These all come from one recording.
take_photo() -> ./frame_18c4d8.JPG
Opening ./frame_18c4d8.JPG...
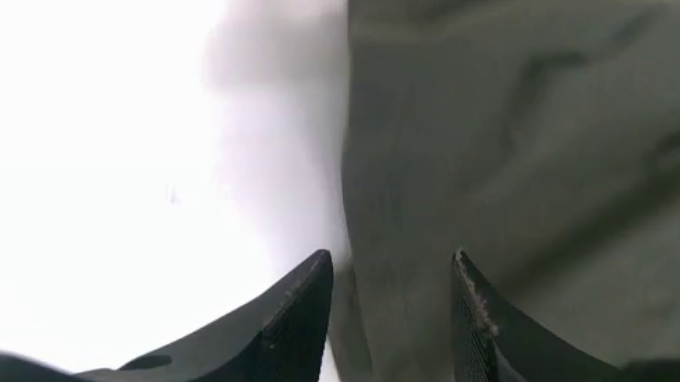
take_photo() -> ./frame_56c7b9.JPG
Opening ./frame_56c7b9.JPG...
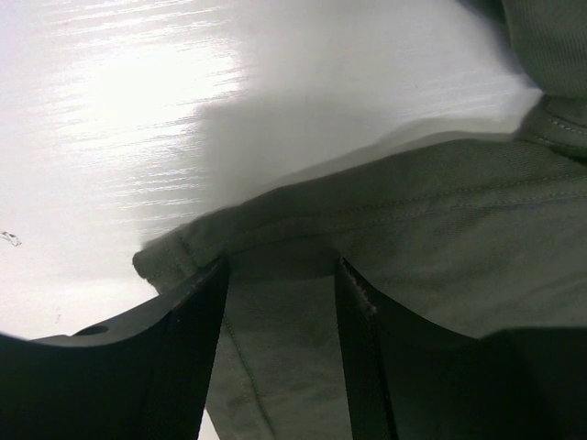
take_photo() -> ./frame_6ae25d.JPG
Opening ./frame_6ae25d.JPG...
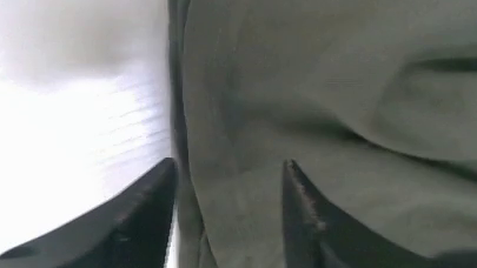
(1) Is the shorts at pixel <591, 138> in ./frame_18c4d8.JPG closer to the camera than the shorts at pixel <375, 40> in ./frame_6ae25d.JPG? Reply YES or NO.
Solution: NO
